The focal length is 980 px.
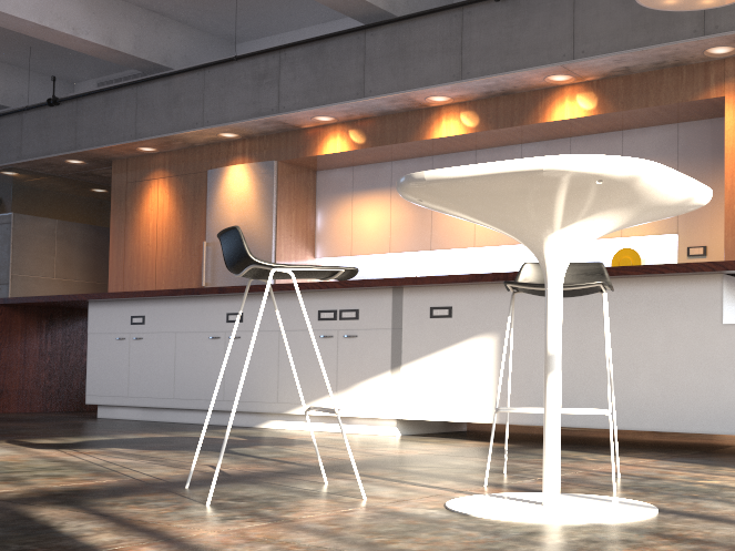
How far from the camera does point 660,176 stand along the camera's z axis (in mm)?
2532

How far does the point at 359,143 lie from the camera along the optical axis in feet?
30.1

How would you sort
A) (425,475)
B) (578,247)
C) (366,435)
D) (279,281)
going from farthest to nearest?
(279,281) > (366,435) > (425,475) > (578,247)

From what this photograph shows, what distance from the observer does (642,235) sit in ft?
25.8

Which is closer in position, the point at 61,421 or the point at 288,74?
the point at 61,421

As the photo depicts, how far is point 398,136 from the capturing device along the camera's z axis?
8.89m

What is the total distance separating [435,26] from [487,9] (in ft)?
1.65

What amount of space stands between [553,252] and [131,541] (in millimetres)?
1393

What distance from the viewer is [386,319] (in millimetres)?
6095

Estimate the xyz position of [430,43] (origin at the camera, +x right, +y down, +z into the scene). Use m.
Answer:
(0.52, -1.89, 8.13)

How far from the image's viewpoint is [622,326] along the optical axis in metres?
5.08

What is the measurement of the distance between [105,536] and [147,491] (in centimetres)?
85

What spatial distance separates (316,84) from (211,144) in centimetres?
196

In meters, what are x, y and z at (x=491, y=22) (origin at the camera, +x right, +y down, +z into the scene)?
(0.98, -1.98, 7.76)

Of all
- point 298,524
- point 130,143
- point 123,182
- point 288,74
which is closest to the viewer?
point 298,524

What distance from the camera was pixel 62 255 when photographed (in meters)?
12.2

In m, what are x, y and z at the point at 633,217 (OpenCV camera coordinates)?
(0.77, -0.17, 2.79)

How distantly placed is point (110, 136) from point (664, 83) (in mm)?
5958

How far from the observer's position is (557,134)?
27.3 feet

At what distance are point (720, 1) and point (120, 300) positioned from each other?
15.8 ft

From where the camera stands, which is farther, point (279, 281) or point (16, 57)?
point (16, 57)

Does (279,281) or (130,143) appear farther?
(130,143)

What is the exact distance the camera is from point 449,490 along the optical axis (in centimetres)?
322
